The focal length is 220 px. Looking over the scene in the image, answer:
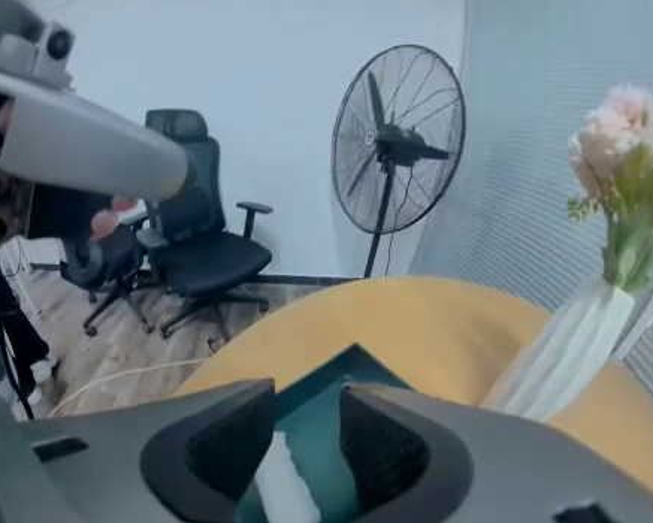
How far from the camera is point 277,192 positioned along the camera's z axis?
4.470 feet

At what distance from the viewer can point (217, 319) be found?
1212 millimetres

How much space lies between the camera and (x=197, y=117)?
1.00m

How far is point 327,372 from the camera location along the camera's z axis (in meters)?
0.23

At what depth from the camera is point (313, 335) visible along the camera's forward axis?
324mm

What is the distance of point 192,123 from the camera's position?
0.99 meters

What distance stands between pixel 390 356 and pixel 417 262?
1.21 meters

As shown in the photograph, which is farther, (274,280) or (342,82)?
(274,280)

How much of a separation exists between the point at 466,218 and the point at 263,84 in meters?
1.28

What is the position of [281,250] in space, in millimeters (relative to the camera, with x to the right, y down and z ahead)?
(-315, -81, 1565)

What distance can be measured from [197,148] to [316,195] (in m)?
0.75

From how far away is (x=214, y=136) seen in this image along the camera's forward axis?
114.7cm

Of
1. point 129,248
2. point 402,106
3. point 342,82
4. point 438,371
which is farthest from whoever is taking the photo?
point 342,82

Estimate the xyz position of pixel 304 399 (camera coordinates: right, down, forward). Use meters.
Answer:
(-0.023, 0.153, 0.224)

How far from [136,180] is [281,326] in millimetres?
295

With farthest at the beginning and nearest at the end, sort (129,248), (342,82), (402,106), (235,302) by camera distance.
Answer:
(235,302)
(342,82)
(129,248)
(402,106)

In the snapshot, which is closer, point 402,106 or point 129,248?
point 402,106

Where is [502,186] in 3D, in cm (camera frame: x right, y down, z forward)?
(72.4, -31.1, 78.9)

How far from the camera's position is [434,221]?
1251 mm

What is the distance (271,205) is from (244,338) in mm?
1222

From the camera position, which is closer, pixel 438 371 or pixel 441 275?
pixel 438 371

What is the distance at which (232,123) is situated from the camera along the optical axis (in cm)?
112.8

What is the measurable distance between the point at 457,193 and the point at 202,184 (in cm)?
138.0
